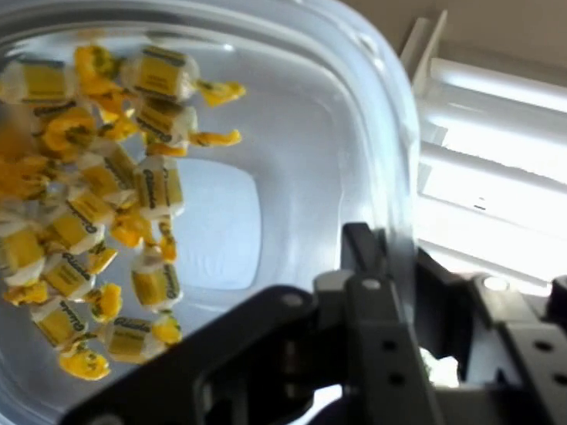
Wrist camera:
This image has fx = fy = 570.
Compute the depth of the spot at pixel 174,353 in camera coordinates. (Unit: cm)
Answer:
10.3 cm.
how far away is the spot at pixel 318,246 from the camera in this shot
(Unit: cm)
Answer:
22.2 cm.
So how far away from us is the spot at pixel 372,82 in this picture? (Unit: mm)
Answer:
171 mm.
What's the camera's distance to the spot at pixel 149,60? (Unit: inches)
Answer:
7.3 in.
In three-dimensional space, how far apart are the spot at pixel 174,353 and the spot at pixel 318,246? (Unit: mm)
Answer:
124 mm.
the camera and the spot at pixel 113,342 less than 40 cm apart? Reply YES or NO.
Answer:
YES.
